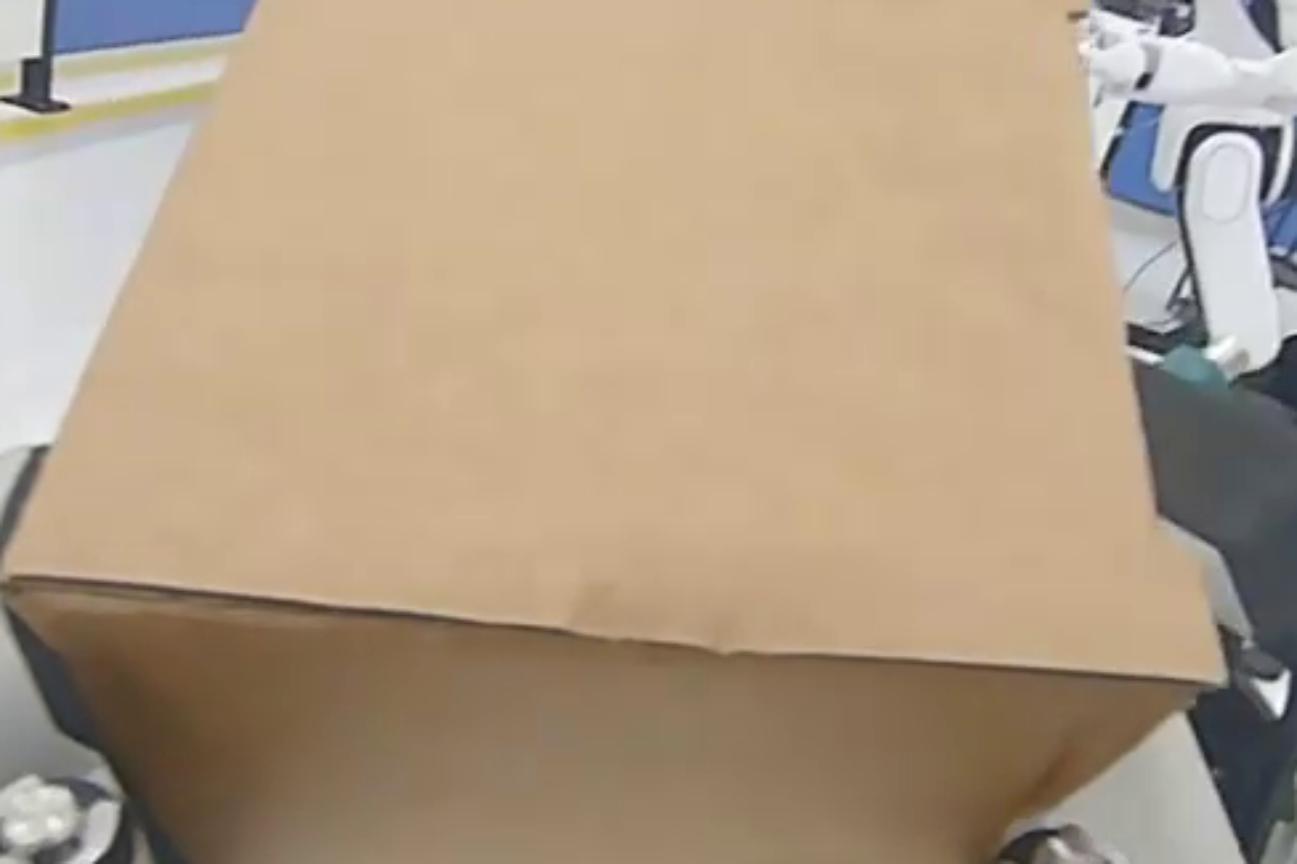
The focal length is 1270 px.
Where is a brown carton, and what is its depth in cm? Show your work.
Pixel: (591, 525)
Edges: (52, 459), (1146, 487)
Apparent span = sqrt((1146 - 52)^2 + (487 - 459)^2) = 1094 px
Physical span ≈ 7.5 cm
Distance = focal length * physical span / apparent span = 1270 * 7.5 / 1094 = 8.7 cm
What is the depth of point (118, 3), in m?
3.397
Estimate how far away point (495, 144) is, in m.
0.108
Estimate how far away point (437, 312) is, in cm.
9.6
